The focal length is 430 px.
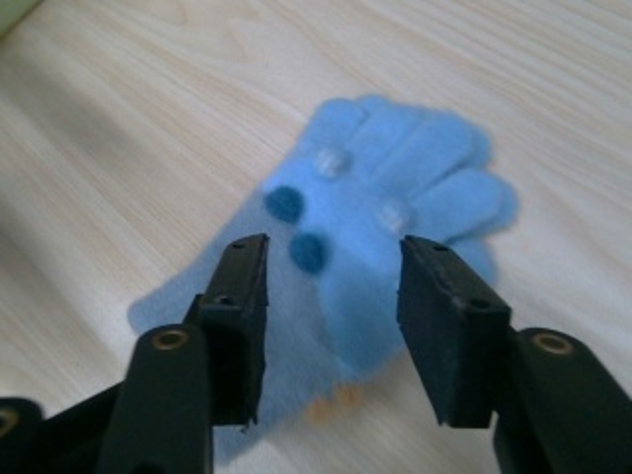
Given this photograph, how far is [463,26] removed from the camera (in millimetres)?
184

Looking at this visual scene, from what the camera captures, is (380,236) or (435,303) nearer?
(435,303)

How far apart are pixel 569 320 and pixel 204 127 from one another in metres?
0.16

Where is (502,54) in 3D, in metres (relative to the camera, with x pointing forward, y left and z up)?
(0.178, -0.075, 0.074)

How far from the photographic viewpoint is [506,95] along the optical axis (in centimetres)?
17.2

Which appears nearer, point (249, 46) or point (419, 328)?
point (419, 328)

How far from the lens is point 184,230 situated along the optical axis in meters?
0.17

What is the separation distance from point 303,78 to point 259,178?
0.05 metres

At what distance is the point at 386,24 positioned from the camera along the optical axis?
18.9 cm

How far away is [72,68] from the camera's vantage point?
0.682 ft

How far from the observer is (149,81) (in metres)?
0.20

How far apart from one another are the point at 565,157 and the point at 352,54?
0.09 meters

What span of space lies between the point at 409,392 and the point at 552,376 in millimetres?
93

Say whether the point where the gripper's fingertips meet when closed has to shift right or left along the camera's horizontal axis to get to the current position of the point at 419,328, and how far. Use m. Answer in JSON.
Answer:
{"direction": "right", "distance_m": 0.018}

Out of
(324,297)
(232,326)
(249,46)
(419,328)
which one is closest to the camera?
(232,326)

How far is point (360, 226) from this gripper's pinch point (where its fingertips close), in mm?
43

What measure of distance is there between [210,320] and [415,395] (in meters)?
0.10

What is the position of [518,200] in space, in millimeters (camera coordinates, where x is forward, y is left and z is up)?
(159, -73, 13)

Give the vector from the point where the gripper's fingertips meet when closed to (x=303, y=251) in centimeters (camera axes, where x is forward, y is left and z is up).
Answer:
(3.5, 0.7, 0.1)

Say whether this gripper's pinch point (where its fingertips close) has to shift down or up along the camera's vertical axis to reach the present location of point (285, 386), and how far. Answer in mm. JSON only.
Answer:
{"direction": "down", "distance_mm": 41}

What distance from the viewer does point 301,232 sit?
0.494 ft

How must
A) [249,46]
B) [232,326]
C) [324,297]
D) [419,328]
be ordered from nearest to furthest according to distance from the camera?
[232,326] < [419,328] < [324,297] < [249,46]

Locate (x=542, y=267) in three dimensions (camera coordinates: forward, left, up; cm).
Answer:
(15.2, -7.8, -1.1)

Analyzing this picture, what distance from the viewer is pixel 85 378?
160 millimetres

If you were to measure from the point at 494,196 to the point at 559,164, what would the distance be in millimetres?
31

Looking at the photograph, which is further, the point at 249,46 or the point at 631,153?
the point at 249,46

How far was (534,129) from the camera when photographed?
16.7 cm
